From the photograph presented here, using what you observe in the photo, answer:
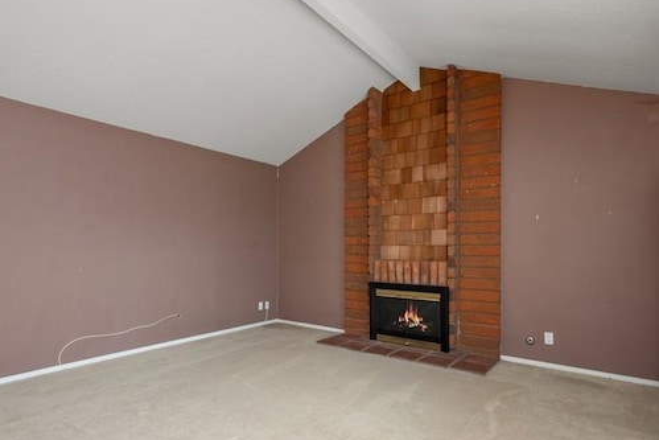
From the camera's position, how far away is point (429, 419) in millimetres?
2582

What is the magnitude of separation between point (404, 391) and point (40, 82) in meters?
3.81

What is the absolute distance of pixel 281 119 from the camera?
490 centimetres

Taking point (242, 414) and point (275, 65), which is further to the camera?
point (275, 65)

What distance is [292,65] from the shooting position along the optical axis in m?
4.01

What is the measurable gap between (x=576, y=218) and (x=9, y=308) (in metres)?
4.99

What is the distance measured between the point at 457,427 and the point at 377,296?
2.34 m

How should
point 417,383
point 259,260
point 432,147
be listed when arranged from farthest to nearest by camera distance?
point 259,260
point 432,147
point 417,383

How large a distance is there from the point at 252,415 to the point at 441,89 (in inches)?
152

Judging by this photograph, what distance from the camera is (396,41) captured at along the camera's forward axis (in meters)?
3.96

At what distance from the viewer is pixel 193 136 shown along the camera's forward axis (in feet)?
15.1

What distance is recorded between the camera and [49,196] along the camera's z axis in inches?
136

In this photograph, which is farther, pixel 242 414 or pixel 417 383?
pixel 417 383

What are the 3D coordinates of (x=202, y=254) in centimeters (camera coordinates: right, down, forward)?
(-157, 43, 484)

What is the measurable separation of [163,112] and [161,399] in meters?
2.74

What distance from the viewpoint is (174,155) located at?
455 cm

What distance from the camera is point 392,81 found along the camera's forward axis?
196 inches

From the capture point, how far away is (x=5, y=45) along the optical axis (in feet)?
9.04

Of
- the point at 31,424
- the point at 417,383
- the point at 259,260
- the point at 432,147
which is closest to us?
the point at 31,424

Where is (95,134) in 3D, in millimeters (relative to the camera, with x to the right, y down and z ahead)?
(-2287, -834, 3829)

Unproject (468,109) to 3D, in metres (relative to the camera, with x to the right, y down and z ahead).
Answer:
(1.44, -1.15, 4.36)

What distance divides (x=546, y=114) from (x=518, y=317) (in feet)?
6.41

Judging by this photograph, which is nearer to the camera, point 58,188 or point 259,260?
point 58,188
